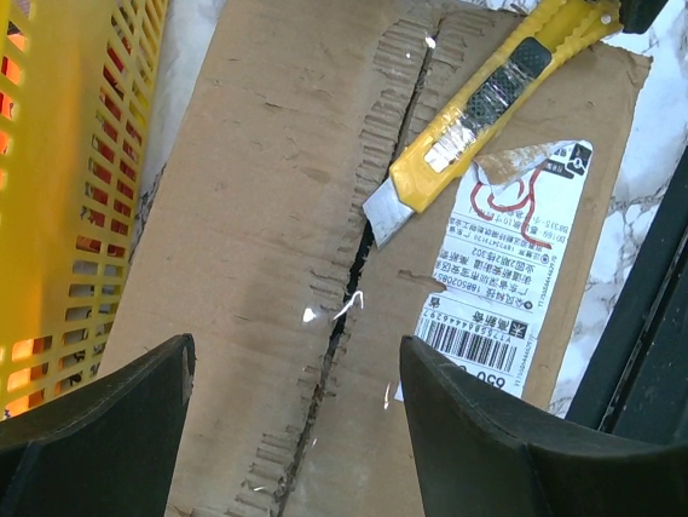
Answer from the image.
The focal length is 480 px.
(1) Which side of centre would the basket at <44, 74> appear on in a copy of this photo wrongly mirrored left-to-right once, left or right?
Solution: right
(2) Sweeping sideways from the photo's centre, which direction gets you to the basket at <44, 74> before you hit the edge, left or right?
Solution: left
